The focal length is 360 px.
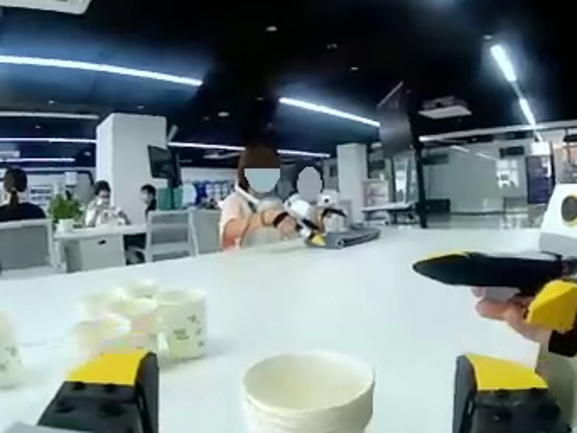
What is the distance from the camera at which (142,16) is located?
8.508ft

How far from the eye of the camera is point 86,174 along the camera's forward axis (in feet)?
20.187

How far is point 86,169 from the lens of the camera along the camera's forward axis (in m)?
6.157

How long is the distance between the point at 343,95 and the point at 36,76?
4406 millimetres

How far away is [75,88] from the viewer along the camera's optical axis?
4.009 metres

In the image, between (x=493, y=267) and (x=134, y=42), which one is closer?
(x=493, y=267)

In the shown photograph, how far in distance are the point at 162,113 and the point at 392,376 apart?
6032 millimetres

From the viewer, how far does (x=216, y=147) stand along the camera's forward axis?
5884 millimetres

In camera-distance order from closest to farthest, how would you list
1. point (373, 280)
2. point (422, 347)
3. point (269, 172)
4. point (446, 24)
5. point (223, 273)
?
point (422, 347) < point (373, 280) < point (223, 273) < point (269, 172) < point (446, 24)

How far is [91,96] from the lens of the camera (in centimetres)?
442.5

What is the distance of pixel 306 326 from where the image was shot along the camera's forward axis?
542 millimetres

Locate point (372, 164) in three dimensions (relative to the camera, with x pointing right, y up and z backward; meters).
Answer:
(1.393, 0.871, -5.807)

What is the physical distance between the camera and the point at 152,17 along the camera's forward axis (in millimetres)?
2661

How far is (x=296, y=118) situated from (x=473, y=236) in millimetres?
4774

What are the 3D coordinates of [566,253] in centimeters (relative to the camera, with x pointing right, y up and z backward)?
(22.6, -3.4, -22.6)

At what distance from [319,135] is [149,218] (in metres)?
3.646

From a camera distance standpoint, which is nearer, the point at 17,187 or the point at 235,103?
the point at 17,187

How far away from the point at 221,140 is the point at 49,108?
297.5cm

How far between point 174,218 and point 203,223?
1.182m

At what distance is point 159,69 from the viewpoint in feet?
12.487

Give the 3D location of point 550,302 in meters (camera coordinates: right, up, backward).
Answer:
(0.135, -0.047, -0.145)

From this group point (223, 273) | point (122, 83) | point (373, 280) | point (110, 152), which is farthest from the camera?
point (110, 152)

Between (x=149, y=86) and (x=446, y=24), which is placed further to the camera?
(x=149, y=86)
